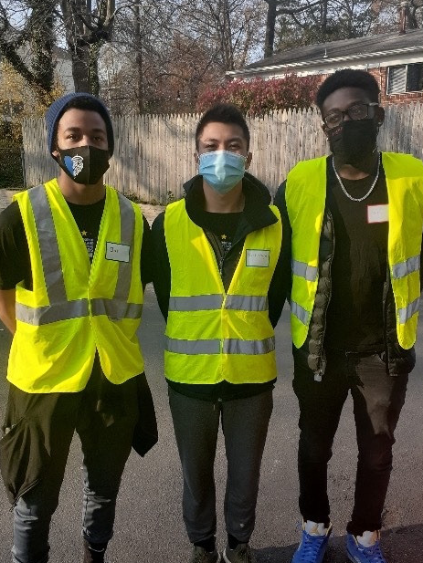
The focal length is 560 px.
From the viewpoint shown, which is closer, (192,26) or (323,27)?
(192,26)

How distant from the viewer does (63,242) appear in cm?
213

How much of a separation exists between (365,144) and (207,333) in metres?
1.02

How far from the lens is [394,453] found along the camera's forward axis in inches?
145

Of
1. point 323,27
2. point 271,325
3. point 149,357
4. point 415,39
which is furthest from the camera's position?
point 323,27

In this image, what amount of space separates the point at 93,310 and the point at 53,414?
1.39ft

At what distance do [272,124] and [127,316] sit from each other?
8681 mm

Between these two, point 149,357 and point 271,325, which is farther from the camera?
point 149,357

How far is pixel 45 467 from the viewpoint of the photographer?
2.14 metres

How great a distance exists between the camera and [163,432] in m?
3.95

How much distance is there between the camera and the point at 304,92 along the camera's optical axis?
44.4ft

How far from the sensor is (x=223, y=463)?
140 inches

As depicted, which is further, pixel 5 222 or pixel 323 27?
pixel 323 27

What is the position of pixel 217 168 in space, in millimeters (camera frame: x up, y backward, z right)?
(468, -2302, 27)

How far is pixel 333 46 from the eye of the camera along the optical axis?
2563cm

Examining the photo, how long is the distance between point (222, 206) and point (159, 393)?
2614 millimetres

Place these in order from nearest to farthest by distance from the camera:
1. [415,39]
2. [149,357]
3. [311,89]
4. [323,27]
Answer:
[149,357]
[311,89]
[415,39]
[323,27]

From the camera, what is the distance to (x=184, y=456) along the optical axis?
2432 millimetres

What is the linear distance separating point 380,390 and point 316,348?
1.10 ft

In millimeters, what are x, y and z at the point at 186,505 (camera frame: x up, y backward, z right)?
(-1025, -2518, -112)

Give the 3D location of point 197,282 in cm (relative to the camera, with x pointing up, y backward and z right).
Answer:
(0, -232, -6)

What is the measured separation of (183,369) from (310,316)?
589 mm

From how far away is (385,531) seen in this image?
2916mm
